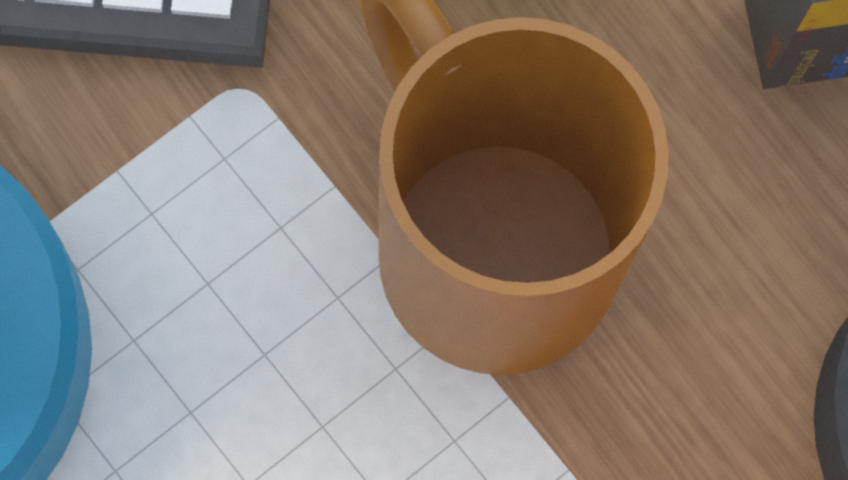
Q: Where along the depth axis is the mug at (508, 182), counting from the camera? Report lengths in metres.
A: 0.584 m
Q: Where along the depth axis is pixel (555, 194), counting from the camera? Report lengths in metres.
A: 0.584 m
Q: Where along the depth axis is pixel (711, 97), counting from the camera? Report lengths in metres.
A: 0.596 m
Q: Where along the depth axis is pixel (258, 430), counting from the camera? Report lengths in metres.
A: 0.570 m
Q: Where along the depth axis is pixel (439, 1), counting from the camera? Report lengths in metres.
A: 0.601 m
